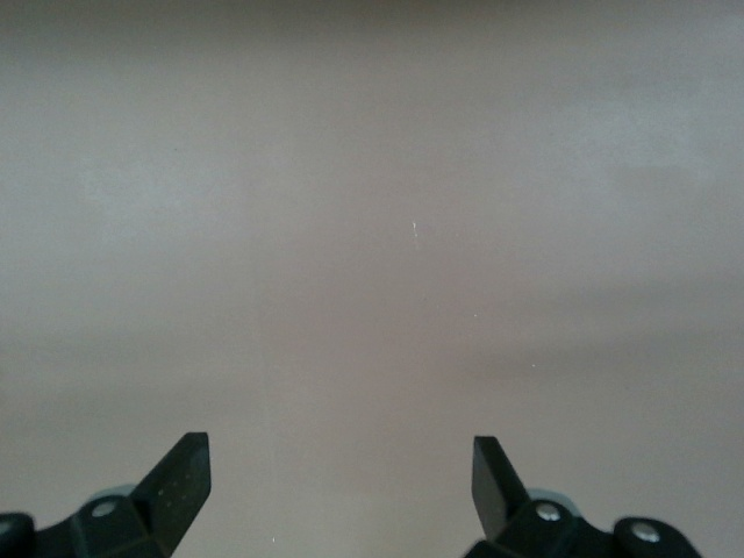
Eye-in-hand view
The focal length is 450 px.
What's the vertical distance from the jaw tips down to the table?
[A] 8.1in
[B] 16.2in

[B]

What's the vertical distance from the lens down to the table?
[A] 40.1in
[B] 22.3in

[B]

